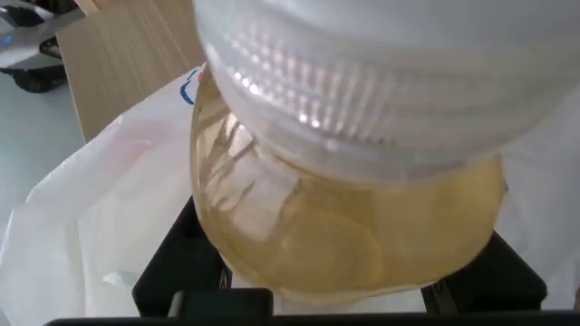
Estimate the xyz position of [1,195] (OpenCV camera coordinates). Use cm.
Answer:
(-108.7, 12.4, 110.1)

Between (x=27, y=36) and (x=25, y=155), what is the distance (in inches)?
18.88

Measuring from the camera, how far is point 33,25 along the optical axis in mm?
1228

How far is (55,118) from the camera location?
127.3cm

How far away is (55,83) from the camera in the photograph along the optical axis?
1.31m

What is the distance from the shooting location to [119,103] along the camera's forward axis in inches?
11.01

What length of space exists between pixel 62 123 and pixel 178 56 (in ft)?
4.20

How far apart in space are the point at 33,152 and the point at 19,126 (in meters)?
0.19

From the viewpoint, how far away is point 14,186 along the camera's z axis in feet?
3.66

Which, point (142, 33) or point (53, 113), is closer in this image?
point (142, 33)

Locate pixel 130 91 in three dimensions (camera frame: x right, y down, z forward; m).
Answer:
(-0.155, -0.068, 0.287)

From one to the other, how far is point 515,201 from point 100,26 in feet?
1.45

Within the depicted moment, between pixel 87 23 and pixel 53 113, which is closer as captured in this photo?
pixel 87 23

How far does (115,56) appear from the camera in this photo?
320 mm

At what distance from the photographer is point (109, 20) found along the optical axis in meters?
0.36

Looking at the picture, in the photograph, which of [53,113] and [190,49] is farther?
[53,113]

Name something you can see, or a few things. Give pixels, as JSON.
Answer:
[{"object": "bottle", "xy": [352, 181]}, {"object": "bag", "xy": [100, 208]}]

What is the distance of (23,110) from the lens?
1314mm
